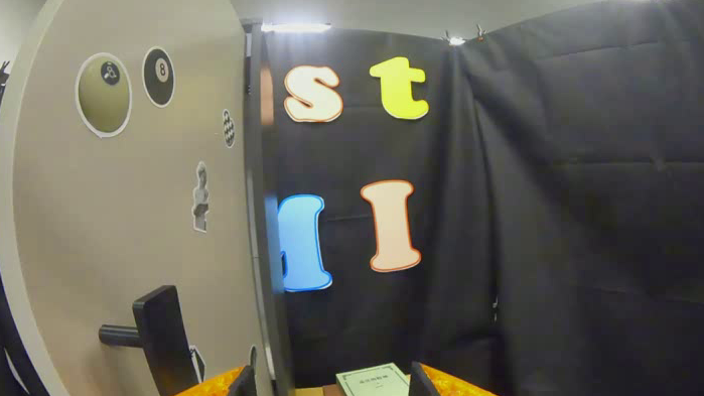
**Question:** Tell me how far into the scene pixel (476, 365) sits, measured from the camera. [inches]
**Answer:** Maybe 34.4 in.

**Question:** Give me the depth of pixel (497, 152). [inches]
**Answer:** I'd estimate 37.0 in.

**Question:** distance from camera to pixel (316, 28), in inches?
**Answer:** It's about 39.5 in away.

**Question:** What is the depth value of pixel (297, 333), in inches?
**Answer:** About 34.0 in from the camera.

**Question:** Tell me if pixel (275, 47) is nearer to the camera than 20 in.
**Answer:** no

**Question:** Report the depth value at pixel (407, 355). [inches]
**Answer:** Close to 37.9 in.

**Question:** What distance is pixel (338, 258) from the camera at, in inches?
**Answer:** Somewhere near 36.5 in.

